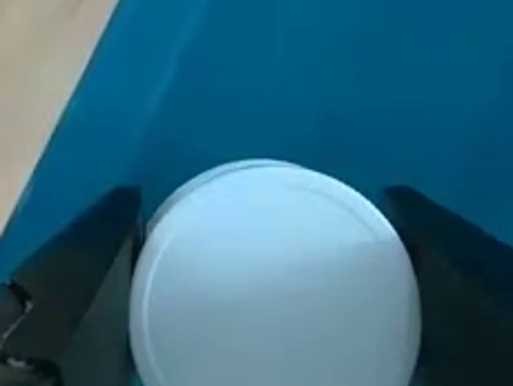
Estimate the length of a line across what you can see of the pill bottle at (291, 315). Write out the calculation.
True size: about 3.2 cm
Edge pixels: (130, 315), (418, 315)
Apparent size = 418 - 130 = 288 px
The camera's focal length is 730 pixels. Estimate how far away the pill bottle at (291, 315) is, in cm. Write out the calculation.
Distance from the camera = focal length * true size / apparent size = 730 * 3.2 / 288 = 8.1 cm
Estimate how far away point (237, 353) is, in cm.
7.8
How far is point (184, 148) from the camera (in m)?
0.168
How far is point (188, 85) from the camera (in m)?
0.170
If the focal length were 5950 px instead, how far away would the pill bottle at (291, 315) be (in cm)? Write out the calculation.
Distance from the camera = focal length * true size / apparent size = 5950 * 3.2 / 288 = 66.1 cm
